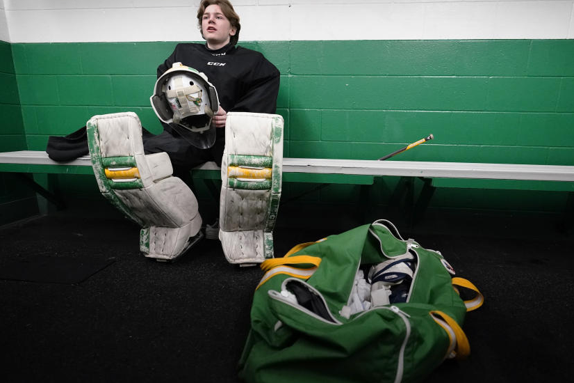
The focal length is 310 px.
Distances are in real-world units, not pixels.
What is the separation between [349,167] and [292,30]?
999 millimetres

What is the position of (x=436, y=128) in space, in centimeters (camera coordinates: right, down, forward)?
(97, -40, 196)

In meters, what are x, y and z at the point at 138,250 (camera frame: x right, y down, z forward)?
(-0.82, 0.33, 1.74)

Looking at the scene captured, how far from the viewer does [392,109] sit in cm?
197

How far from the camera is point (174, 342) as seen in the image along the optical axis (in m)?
0.99

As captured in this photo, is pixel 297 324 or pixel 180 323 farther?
pixel 180 323

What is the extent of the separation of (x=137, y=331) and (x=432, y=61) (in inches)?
81.0

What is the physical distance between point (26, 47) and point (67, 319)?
205cm

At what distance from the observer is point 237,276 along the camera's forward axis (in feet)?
4.75

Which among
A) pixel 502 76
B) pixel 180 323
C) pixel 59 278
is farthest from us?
pixel 502 76

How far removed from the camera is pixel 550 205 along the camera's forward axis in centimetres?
195

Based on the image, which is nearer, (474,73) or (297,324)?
(297,324)

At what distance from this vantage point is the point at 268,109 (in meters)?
1.71

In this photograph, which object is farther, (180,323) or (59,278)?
(59,278)

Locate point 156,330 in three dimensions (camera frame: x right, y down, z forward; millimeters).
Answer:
(-441, 472, 1053)

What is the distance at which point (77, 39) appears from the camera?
2.16 meters

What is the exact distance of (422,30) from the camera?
1854mm

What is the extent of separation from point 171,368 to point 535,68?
239 centimetres

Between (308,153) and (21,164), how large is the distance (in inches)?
66.9

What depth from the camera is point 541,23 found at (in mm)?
1766

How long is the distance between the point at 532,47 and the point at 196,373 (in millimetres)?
2369

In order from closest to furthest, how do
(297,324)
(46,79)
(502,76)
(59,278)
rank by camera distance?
(297,324) < (59,278) < (502,76) < (46,79)

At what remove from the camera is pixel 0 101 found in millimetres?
2154
